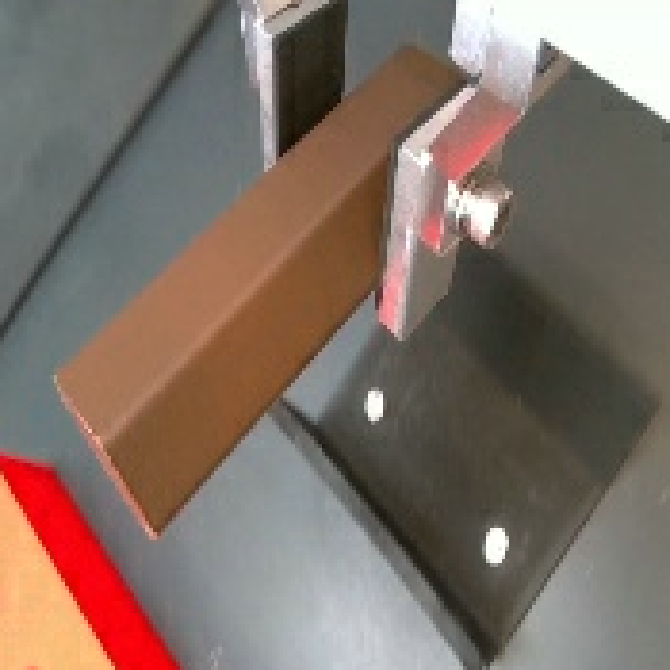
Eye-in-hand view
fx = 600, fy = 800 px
[INFO] distance camera to the dark fixture at x=495, y=514: 10.8 inches
[INFO] proximity winner the point at x=660, y=557 vs the point at x=40, y=446: The point at x=660, y=557
[INFO] farther object (the point at x=250, y=308 | the point at x=44, y=135): The point at x=44, y=135
[INFO] distant one of the point at x=446, y=323, the point at x=116, y=13: The point at x=116, y=13
[INFO] depth of the point at x=174, y=197: 15.1 inches
[INFO] measured distance the point at x=174, y=197 to the dark fixture at x=495, y=514: 9.6 inches
